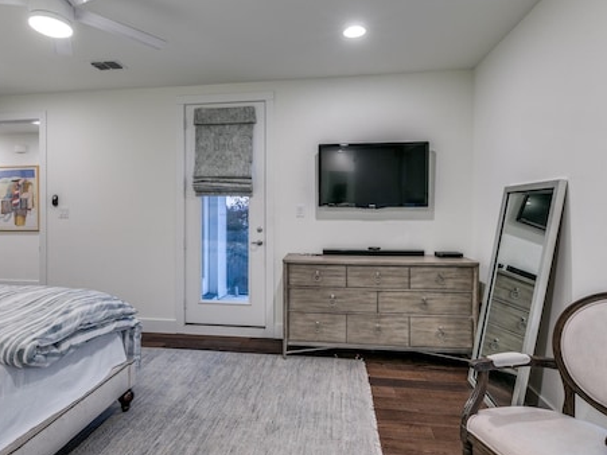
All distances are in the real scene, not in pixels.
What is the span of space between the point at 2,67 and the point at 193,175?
190 cm

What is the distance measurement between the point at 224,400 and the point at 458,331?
1916 millimetres

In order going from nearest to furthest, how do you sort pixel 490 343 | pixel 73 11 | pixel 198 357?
pixel 73 11, pixel 490 343, pixel 198 357

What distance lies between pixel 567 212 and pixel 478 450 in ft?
4.33

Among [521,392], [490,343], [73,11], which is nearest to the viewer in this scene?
[73,11]

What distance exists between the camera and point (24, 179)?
524 centimetres

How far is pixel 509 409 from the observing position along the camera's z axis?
158cm

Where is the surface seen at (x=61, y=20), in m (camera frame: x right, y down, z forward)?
(-1.22, -1.04, 1.63)

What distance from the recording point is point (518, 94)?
2.46m

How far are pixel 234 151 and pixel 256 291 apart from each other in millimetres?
1433

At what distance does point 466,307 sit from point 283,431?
1763 millimetres

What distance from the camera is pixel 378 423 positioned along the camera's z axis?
87.3 inches

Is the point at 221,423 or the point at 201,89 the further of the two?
the point at 201,89

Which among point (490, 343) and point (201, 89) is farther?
point (201, 89)

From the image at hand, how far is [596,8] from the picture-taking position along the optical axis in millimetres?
1709

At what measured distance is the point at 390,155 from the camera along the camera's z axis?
128 inches

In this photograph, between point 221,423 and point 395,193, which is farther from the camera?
point 395,193

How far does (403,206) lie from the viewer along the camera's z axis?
3.33 m

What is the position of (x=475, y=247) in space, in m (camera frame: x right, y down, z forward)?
(1.55, 0.17, 3.29)

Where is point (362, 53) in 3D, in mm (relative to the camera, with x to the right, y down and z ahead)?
(479, -1439, 2836)

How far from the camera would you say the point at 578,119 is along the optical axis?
187 cm

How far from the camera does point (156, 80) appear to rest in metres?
3.30

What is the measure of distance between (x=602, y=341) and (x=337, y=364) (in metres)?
1.87
